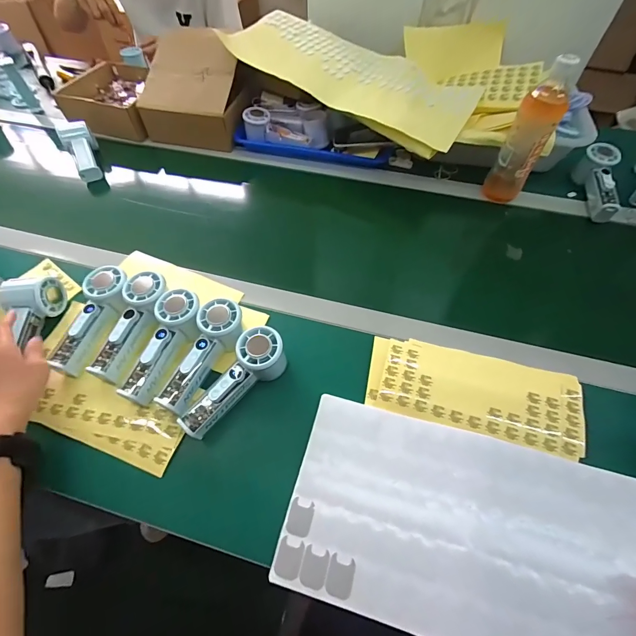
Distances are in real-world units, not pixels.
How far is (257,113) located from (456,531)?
78.7 cm

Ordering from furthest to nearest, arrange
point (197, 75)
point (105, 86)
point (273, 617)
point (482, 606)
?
1. point (105, 86)
2. point (197, 75)
3. point (273, 617)
4. point (482, 606)

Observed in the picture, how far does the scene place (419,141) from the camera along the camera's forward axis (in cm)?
56.8

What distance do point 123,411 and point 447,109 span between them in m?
0.713

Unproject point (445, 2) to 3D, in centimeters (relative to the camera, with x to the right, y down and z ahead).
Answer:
(25.4, -63.0, 66.6)

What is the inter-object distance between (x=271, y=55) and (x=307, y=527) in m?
0.779

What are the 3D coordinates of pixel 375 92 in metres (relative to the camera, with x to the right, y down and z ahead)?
(0.108, -0.422, 0.625)

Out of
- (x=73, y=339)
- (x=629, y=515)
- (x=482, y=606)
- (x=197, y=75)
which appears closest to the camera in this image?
(x=482, y=606)

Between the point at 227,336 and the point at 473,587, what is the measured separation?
38.4 cm

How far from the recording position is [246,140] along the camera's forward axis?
70.5 centimetres

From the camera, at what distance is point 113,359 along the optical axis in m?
0.427

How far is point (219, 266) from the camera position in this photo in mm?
1299

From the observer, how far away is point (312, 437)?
1.323 feet

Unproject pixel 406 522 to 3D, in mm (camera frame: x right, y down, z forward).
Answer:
(95, 221, 359)

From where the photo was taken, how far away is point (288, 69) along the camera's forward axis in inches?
24.47

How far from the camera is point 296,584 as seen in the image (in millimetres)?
328

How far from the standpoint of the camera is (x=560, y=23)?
702 millimetres

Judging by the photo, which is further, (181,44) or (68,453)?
(181,44)

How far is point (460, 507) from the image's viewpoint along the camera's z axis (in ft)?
1.186

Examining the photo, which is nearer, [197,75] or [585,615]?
[585,615]

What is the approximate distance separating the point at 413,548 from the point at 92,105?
3.140ft

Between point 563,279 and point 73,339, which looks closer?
point 73,339

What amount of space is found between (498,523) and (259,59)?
0.812 m
